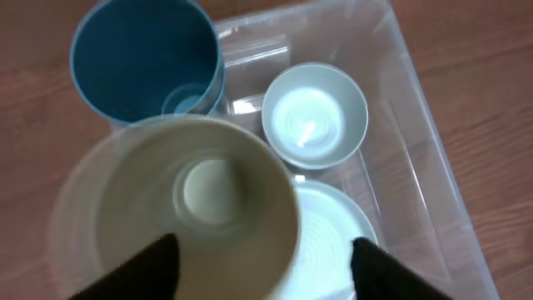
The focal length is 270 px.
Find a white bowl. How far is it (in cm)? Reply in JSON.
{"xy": [315, 116], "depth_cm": 34.7}
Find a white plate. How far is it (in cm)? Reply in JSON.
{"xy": [338, 229], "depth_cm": 33.7}
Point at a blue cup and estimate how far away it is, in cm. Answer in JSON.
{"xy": [146, 62], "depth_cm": 22.0}
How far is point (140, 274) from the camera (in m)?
0.067
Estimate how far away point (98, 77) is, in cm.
18.0
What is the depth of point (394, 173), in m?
0.315
